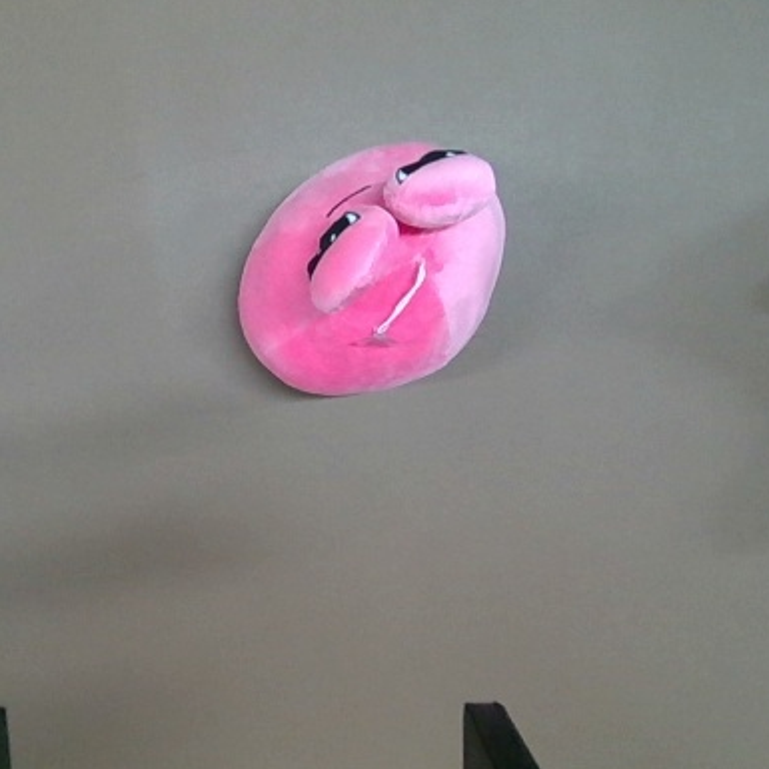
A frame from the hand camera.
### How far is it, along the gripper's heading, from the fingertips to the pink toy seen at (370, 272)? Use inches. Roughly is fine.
The pink toy seen at (370, 272) is 11 inches ahead.

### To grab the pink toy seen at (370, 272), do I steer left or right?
Looks like right.

